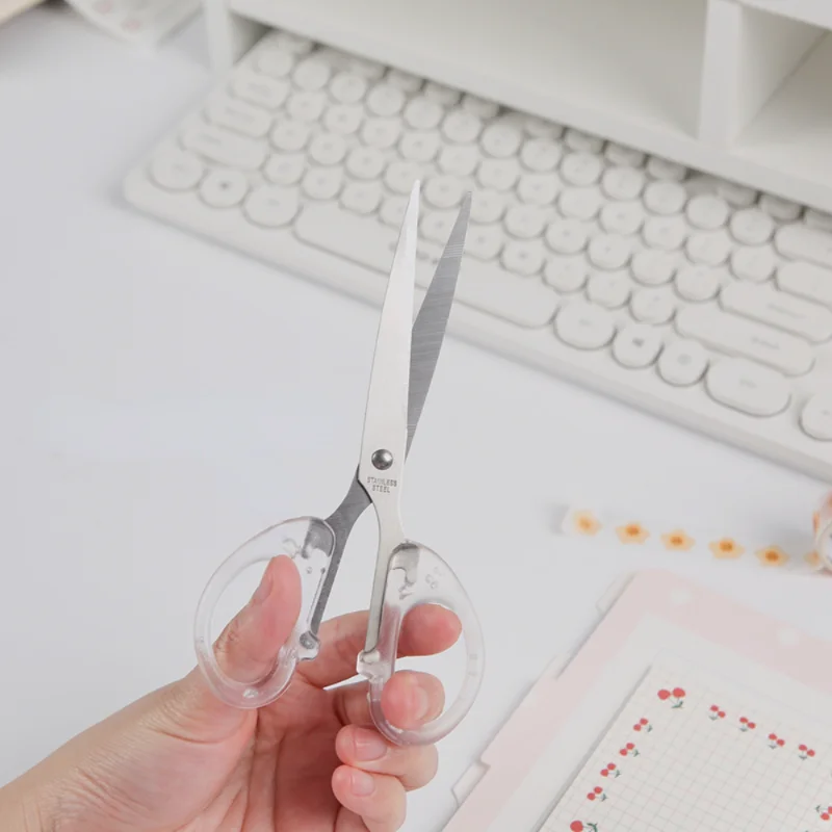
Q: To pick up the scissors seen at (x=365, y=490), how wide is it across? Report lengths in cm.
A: 6.1 cm
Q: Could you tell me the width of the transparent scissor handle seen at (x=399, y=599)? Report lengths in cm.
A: 3.5 cm
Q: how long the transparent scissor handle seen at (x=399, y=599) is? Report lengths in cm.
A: 5.7 cm
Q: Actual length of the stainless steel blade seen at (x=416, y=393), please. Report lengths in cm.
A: 14.1 cm
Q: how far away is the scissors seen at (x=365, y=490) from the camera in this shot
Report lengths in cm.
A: 62.7 cm
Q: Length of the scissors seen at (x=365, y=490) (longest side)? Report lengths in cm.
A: 15.8 cm
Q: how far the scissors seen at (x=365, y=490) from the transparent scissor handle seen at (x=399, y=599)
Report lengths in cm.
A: 3.4 cm
